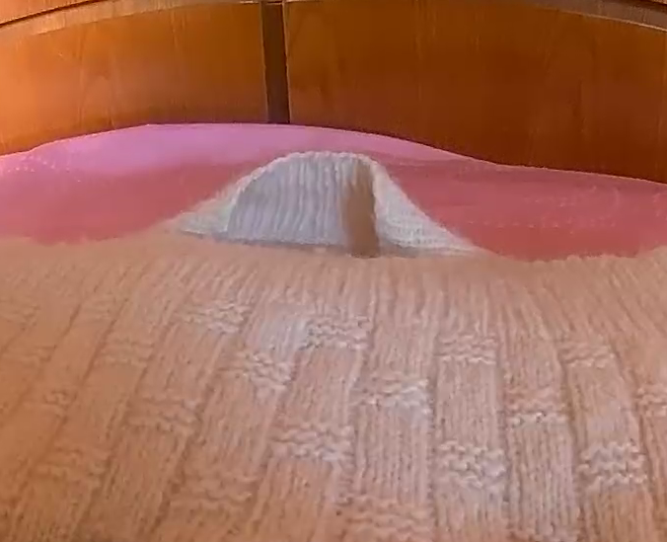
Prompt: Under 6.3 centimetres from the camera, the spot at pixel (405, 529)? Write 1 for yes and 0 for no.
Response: 0

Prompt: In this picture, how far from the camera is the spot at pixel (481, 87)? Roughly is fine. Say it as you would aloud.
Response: Forty-seven centimetres.

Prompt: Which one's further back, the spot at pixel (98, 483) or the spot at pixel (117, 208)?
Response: The spot at pixel (117, 208).

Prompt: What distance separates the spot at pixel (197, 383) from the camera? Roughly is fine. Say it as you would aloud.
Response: Fifteen centimetres.

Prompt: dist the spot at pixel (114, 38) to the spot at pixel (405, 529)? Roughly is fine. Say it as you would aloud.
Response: Fifty-one centimetres.

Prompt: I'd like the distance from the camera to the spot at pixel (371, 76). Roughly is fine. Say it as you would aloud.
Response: Forty-eight centimetres.

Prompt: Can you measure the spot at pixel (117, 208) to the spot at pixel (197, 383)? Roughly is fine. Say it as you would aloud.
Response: Thirty-three centimetres.

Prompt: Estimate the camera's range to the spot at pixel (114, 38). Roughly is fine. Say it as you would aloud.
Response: Forty-nine centimetres.

